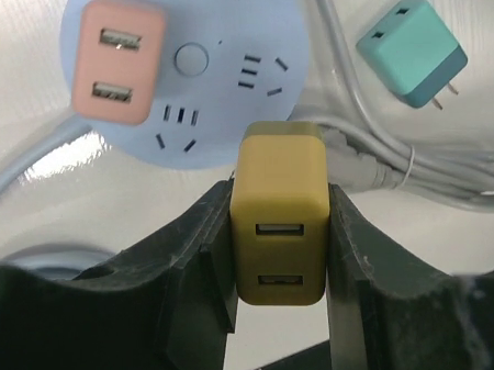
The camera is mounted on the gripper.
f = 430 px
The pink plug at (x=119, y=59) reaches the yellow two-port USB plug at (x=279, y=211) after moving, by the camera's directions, 0.054 metres to the right, 0.045 metres down and 0.031 metres back.
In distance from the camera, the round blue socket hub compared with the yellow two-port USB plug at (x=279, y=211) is farther.
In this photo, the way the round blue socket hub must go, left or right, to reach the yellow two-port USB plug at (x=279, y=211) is right.
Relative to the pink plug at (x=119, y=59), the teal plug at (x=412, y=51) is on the right in the image.
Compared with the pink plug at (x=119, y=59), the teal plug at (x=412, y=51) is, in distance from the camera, farther.
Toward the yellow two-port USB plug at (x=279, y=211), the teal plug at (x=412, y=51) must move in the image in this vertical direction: down.
